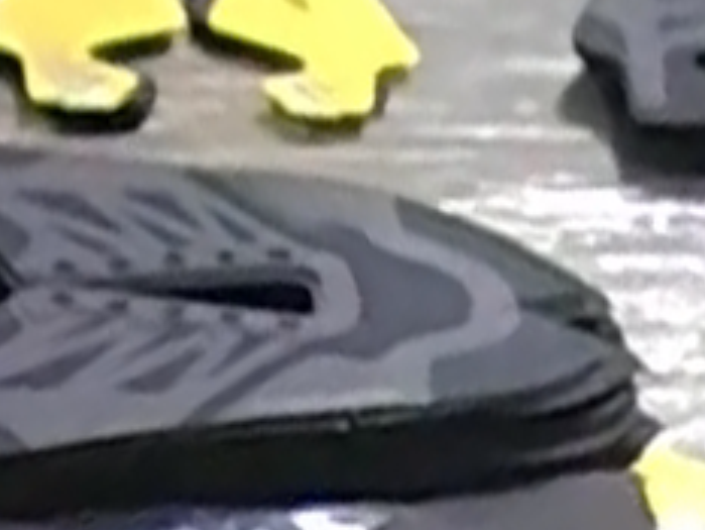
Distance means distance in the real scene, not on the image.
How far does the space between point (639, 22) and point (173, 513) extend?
0.515 meters

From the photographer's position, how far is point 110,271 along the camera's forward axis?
2.647ft

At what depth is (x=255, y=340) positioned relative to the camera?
76.7cm

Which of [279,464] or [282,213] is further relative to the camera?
[282,213]

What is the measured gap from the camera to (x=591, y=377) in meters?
0.778

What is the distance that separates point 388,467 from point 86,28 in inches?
16.33

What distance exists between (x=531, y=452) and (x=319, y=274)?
0.113 meters

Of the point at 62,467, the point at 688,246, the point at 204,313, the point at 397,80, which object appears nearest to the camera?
the point at 62,467

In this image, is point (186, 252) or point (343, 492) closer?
point (343, 492)

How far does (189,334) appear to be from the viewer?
764 millimetres

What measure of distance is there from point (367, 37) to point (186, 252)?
388mm

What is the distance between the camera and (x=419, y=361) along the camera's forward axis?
0.744 meters

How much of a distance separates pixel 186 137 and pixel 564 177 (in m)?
0.180

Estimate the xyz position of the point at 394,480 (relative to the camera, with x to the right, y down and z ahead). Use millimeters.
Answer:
(14, 71, 733)

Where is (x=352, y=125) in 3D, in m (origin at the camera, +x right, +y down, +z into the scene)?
(0.000, -0.069, 1.104)

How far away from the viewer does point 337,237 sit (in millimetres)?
820

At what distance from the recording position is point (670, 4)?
1157mm

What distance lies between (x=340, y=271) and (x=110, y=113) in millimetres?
288

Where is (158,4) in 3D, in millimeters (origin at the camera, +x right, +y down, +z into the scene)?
(-98, -132, 1130)

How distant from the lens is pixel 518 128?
3.623ft

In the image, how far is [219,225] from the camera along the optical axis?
83.6cm

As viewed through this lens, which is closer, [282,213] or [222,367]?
[222,367]

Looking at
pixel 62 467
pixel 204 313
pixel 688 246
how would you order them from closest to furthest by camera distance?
pixel 62 467, pixel 204 313, pixel 688 246
